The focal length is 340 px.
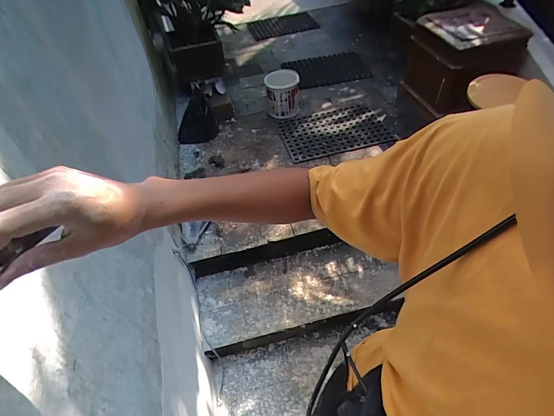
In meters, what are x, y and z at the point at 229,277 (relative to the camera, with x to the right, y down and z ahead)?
(-0.197, 0.288, 1.397)

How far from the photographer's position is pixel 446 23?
160.6 centimetres

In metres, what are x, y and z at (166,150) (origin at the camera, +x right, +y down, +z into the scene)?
(-0.491, -0.255, 1.502)

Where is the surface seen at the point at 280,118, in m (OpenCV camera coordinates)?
(0.018, -0.487, 1.837)

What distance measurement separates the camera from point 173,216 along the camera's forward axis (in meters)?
0.337

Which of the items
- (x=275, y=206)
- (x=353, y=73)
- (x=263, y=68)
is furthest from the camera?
(x=263, y=68)

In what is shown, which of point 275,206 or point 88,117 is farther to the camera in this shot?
point 88,117

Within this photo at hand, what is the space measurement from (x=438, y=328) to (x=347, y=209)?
0.154 m

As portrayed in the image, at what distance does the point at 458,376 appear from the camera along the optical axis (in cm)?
25.2

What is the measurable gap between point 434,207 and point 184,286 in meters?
1.044

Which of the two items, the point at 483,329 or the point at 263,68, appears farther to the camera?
the point at 263,68

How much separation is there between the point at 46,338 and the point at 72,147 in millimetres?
349

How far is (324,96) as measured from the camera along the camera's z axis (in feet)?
6.365

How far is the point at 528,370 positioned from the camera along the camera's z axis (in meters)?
0.199

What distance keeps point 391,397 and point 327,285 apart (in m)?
0.971

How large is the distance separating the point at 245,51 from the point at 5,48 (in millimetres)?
2196

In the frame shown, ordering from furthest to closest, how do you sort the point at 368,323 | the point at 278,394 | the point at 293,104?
the point at 293,104, the point at 368,323, the point at 278,394

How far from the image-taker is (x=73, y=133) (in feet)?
2.071

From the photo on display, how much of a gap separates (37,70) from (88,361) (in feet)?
1.535

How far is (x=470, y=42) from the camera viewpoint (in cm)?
145.8

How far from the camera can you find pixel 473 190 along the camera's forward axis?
24.4 cm

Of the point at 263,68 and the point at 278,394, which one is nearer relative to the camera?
the point at 278,394

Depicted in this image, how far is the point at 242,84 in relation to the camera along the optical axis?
2.155m
